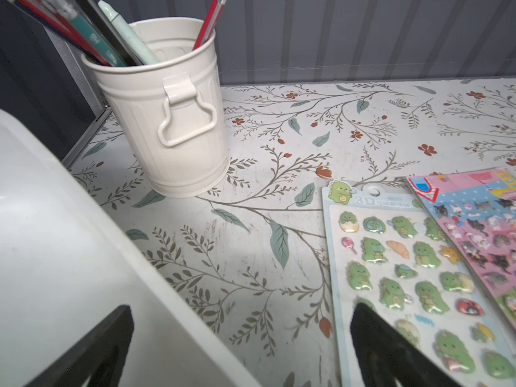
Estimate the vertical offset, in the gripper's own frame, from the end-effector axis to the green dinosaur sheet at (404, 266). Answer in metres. 0.031 down
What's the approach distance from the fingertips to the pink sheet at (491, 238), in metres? 0.073
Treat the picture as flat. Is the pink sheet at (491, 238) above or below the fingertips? above
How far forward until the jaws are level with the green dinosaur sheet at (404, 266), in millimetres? 58
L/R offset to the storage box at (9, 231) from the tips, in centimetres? 13.3 to the left
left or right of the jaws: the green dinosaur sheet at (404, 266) right
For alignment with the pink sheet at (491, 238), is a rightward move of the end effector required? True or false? true
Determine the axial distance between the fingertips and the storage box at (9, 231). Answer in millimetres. 42
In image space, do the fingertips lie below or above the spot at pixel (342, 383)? above
